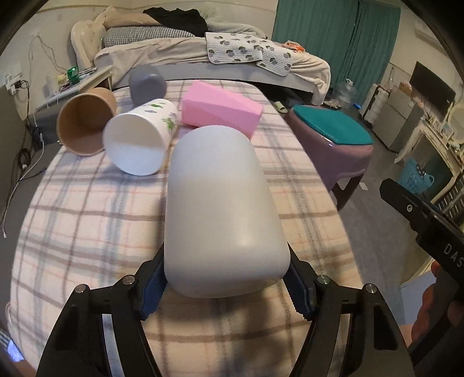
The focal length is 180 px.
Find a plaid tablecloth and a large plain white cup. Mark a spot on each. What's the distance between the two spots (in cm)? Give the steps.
Plaid tablecloth: pixel (87, 220), depth ~ 13.8 cm
Large plain white cup: pixel (220, 209), depth ~ 8.6 cm
Offset across the image ~ 13.6 cm
Depth offset = 13.8 - 8.6 = 5.2 cm
Total distance = sqrt(offset across the image**2 + depth offset**2) = sqrt(13.6**2 + 5.2**2) = 14.6 cm
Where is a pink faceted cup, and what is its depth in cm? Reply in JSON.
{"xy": [220, 109], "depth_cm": 19.6}
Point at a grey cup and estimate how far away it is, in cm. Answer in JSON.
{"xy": [146, 85], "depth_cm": 24.0}
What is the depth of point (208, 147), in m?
0.11
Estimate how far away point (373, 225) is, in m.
0.81
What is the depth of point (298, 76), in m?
1.14
